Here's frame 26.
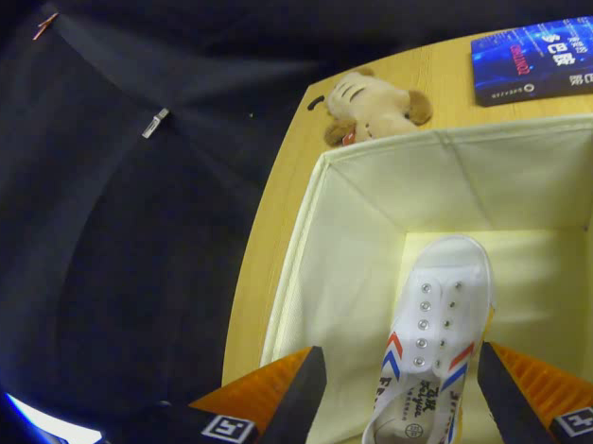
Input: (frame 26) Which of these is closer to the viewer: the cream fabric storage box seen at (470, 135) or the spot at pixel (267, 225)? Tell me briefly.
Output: The cream fabric storage box seen at (470, 135) is the nearer one.
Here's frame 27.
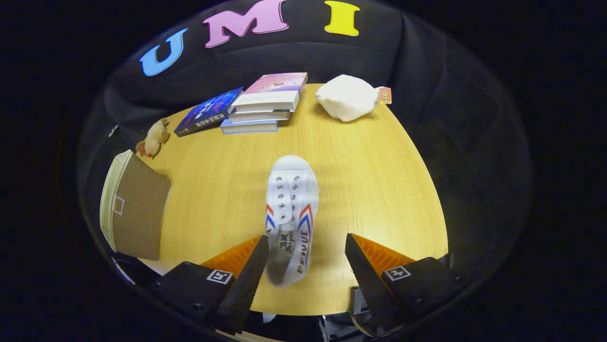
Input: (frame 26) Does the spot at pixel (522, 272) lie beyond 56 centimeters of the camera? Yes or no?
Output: No.
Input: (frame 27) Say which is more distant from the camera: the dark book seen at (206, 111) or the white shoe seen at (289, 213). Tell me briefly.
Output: The dark book is more distant.
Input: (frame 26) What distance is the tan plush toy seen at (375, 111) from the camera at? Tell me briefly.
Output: Estimated at 40.1 centimeters.
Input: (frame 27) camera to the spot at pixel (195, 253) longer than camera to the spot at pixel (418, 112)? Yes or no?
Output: No.
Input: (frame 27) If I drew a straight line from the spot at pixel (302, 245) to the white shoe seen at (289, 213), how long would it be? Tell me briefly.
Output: About 5.5 centimeters, straight-line.
